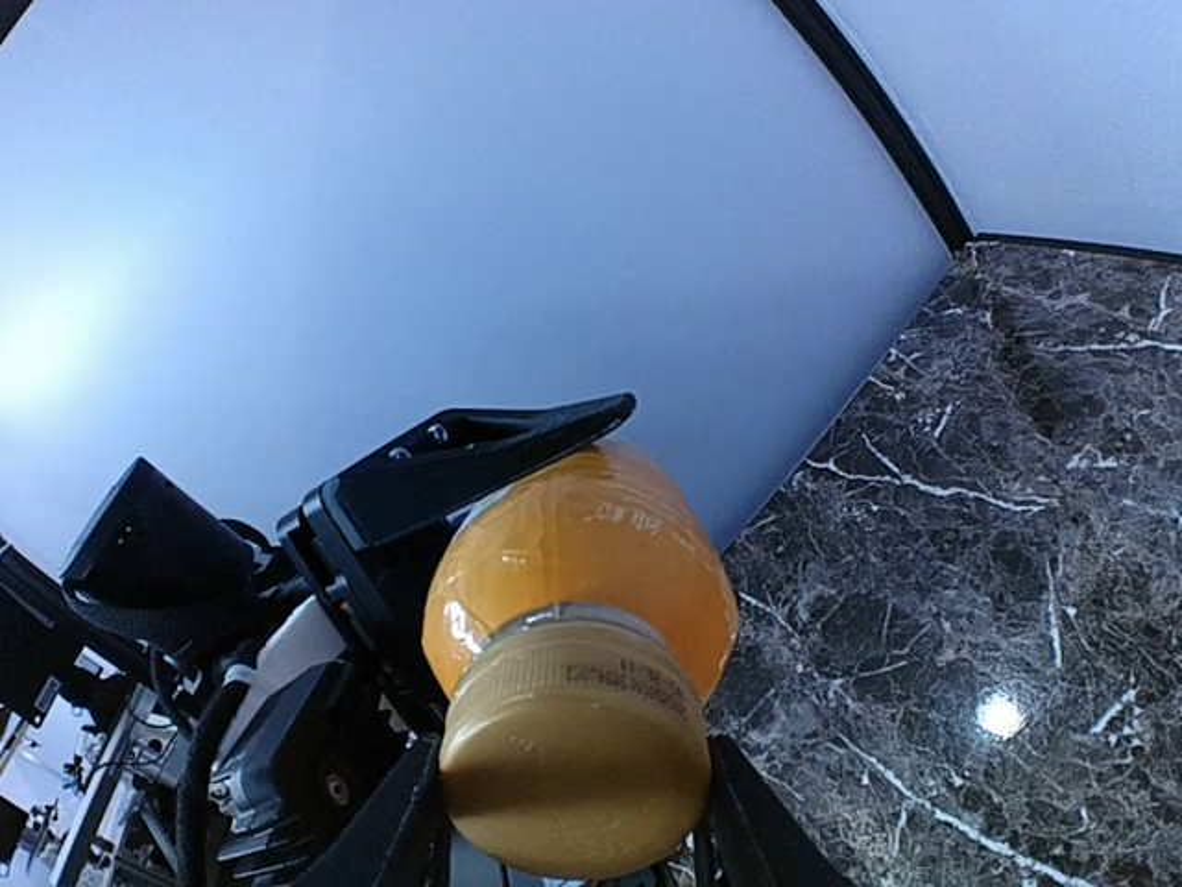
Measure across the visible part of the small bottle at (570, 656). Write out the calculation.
True size ≈ 5.8 cm
Opposite edges: (423, 631), (717, 682)
Size in the image = sqrt((717 - 423)^2 + (682 - 631)^2) = 298 px
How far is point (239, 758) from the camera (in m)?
0.10
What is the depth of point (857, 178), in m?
0.63
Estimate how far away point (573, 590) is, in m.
0.11
